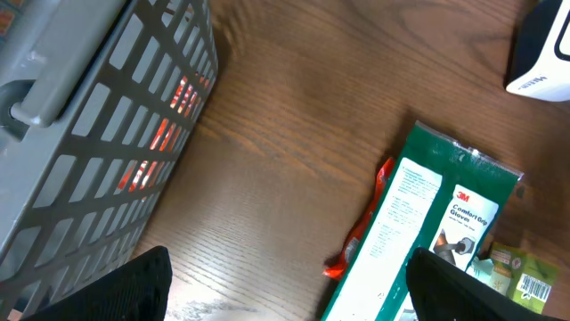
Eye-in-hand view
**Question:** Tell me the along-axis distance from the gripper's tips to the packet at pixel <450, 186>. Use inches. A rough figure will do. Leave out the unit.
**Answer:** 8

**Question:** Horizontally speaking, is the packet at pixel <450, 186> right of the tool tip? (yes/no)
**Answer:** Yes.

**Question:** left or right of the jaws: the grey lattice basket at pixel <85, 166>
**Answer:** left

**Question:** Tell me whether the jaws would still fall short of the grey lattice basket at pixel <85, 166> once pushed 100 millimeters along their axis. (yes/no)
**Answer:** No.

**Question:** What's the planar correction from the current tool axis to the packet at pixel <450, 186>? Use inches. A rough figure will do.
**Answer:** 7 right / 4 down

